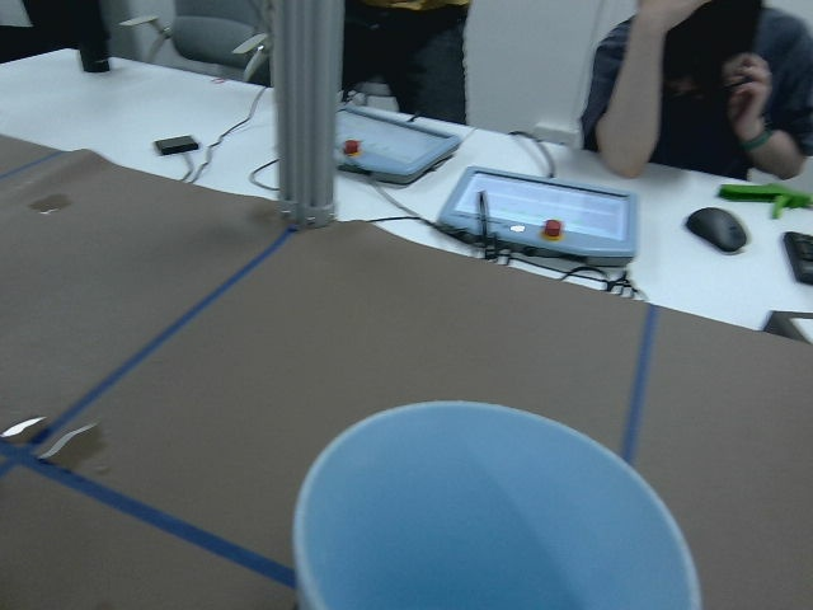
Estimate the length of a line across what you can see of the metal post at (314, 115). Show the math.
Real size ≈ 6.2 cm
Endpoints: (276, 115), (335, 115)
Size in pixels = 335 − 276 = 59 px
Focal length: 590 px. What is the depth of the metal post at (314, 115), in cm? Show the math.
Depth = focal length × real size ÷ size in pixels = 590 × 6.2 ÷ 59 = 62.0 cm
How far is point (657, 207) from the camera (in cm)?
103.9
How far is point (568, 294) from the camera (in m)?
0.61
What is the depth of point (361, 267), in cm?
62.7
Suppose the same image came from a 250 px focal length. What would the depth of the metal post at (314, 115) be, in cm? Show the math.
Depth = focal length × real size ÷ size in pixels = 250 × 6.2 ÷ 59 = 26.3 cm
